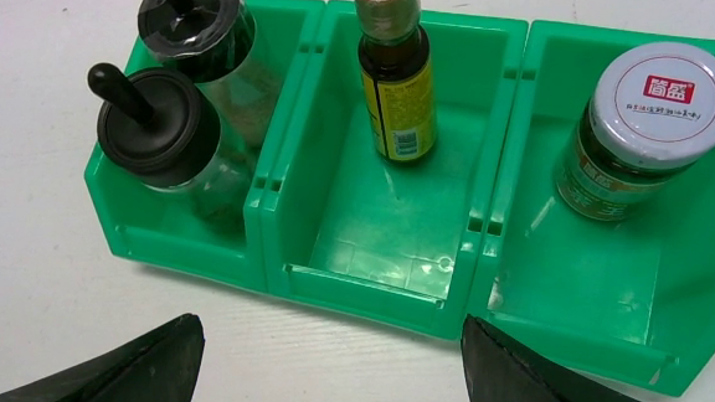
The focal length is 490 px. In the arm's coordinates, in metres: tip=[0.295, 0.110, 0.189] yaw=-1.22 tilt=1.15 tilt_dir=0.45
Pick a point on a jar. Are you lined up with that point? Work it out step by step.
Jar: pixel (664, 104)
Going straight down, the gripper lands at: (395, 367)
Offset right in the image ≈ 0.138 m
Offset up in the image ≈ 0.112 m
Image right, in the arm's axes = (cos(yaw), sin(yaw)) = (cos(-1.22), sin(-1.22)) = (0.344, -0.939)
Image up, in the arm's axes = (-sin(yaw), cos(yaw)) = (0.939, 0.344)
Move = offset right · image right + offset up · image up = 0.138 · (0.344, -0.939) + 0.112 · (0.939, 0.344) = (0.153, -0.091) m
New position = tip + move = (0.295, 0.110) + (0.153, -0.091) = (0.448, 0.019) m
Length of the move = √(0.153² + (-0.091)²) = 0.178 m
Lined up (within 0.02 m)? 0.178 ≥ 0.02, so no
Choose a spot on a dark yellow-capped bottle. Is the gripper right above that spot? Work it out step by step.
Dark yellow-capped bottle: pixel (394, 44)
Going straight down, the gripper lands at: (395, 367)
Offset right in the image ≈ 0.015 m
Offset up in the image ≈ 0.140 m
Image right, in the arm's axes = (cos(yaw), sin(yaw)) = (cos(-1.22), sin(-1.22)) = (0.344, -0.939)
Image up, in the arm's axes = (-sin(yaw), cos(yaw)) = (0.939, 0.344)
Move = offset right · image right + offset up · image up = 0.015 · (0.344, -0.939) + 0.140 · (0.939, 0.344) = (0.137, 0.034) m
New position = tip + move = (0.295, 0.110) + (0.137, 0.034) = (0.432, 0.144) m
Length of the move = √(0.137² + 0.034²) = 0.141 m
Lined up (within 0.02 m)? 0.141 ≥ 0.02, so no
